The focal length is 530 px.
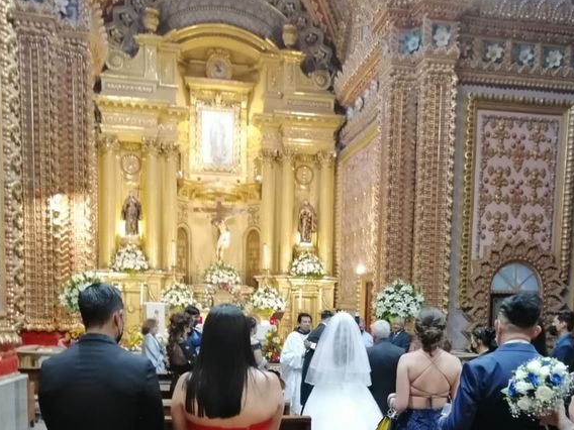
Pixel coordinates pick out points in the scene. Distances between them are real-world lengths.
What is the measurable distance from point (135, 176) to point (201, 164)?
2.03 meters

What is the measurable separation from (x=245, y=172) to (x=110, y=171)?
13.4 ft

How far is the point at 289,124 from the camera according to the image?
16.0m

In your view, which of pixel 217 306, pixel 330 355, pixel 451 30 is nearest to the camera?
pixel 217 306

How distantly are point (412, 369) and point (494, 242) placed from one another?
7676 millimetres

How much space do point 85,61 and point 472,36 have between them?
7565 millimetres

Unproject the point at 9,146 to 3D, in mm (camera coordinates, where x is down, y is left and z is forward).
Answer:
(-416, 1687, 3265)

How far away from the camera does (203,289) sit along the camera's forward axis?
51.4ft

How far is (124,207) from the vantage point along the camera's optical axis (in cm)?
1520

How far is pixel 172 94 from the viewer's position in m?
15.5

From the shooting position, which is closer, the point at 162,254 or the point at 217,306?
the point at 217,306

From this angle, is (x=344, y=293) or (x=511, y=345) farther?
(x=344, y=293)

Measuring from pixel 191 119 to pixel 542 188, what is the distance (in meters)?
10.3

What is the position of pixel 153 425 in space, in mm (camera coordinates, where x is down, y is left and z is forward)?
(917, 582, 2347)

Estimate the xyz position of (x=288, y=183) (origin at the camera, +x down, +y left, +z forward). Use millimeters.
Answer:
(-976, -49, 16206)

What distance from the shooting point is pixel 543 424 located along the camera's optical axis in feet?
8.48

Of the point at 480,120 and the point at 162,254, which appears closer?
the point at 480,120

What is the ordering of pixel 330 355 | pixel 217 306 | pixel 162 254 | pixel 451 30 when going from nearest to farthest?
1. pixel 217 306
2. pixel 330 355
3. pixel 451 30
4. pixel 162 254

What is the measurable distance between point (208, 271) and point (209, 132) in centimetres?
430

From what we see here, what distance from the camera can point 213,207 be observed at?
55.5ft

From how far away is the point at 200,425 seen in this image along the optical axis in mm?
2324

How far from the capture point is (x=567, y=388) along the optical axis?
2.41m

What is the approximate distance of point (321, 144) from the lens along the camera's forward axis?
16341 mm
